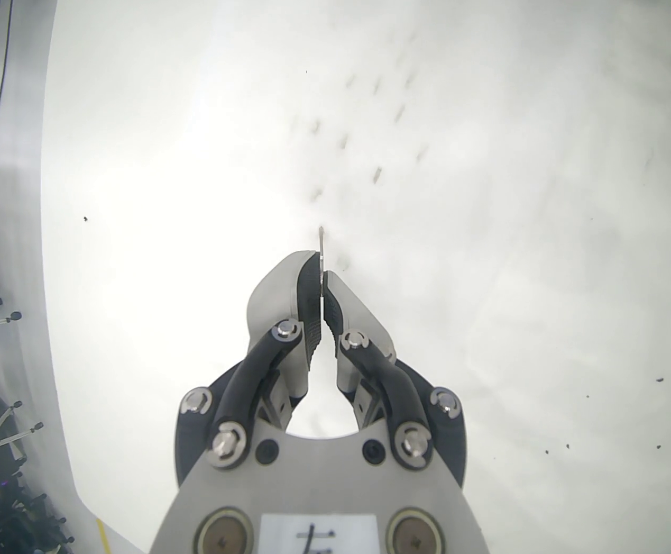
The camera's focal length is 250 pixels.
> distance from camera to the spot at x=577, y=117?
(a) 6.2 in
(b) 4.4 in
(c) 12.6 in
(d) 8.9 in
b
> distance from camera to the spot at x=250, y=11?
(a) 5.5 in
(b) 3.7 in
a
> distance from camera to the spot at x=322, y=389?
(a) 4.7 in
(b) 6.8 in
b
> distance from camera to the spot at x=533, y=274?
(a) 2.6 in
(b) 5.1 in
b
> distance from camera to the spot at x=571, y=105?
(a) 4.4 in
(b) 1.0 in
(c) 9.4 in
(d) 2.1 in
a
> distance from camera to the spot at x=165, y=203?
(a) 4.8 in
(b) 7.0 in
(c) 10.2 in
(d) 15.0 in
b
